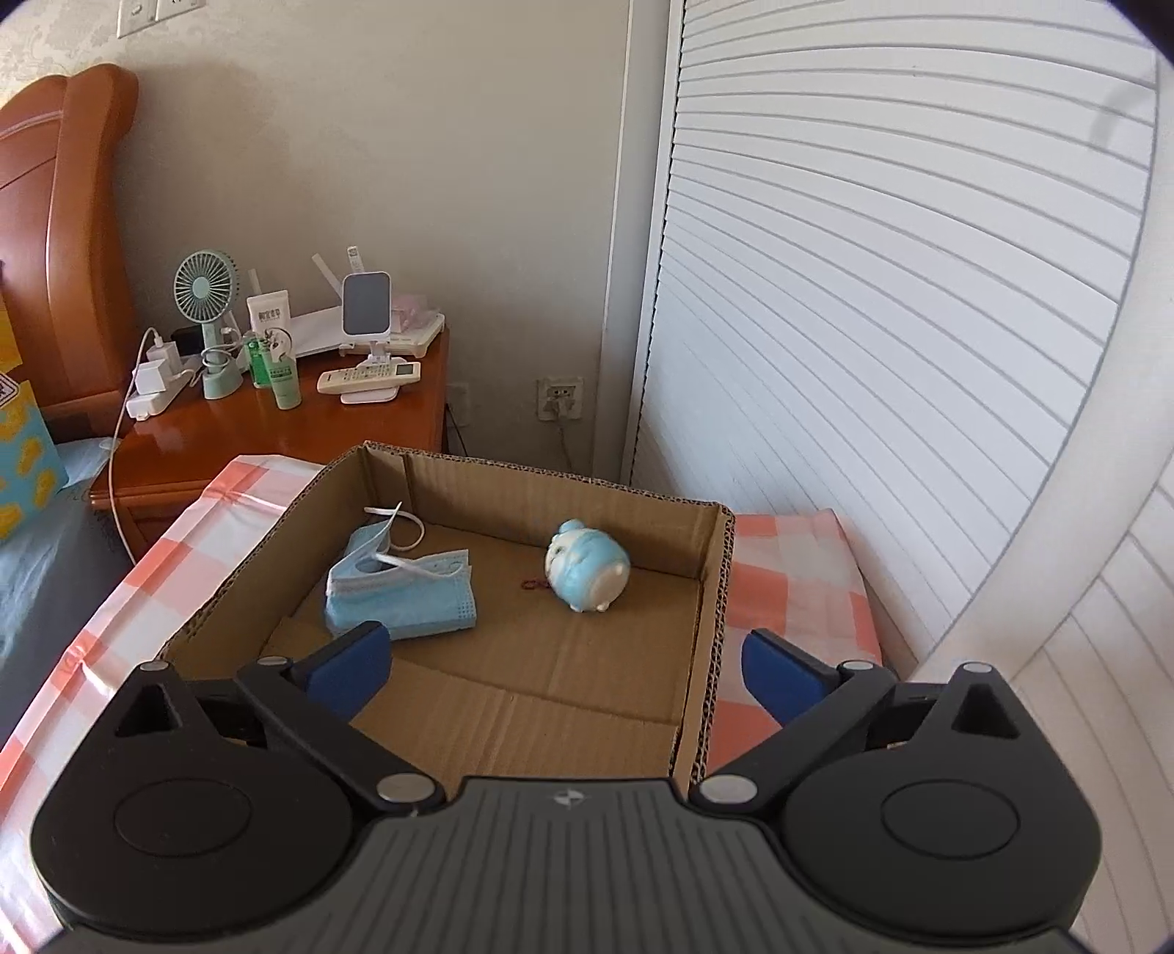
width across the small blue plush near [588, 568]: 2.0 in
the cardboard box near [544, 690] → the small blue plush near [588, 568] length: 2.9 in
